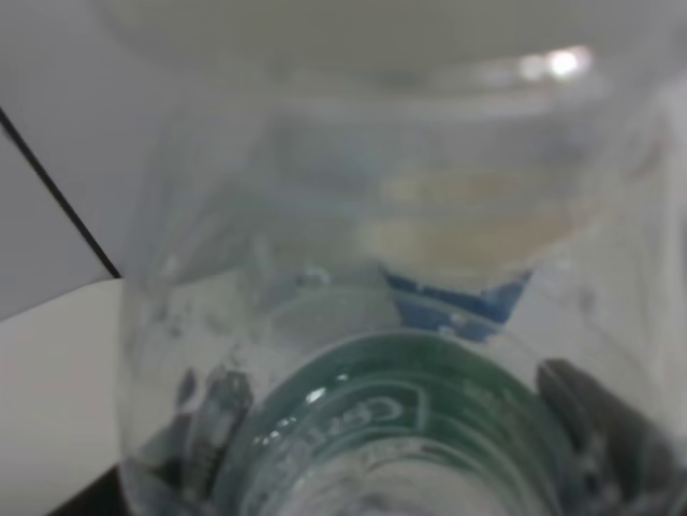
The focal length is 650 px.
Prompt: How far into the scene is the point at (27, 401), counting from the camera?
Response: 281 millimeters, roughly.

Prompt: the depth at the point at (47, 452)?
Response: It's about 266 millimeters away.

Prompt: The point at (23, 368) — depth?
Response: About 293 millimeters from the camera.

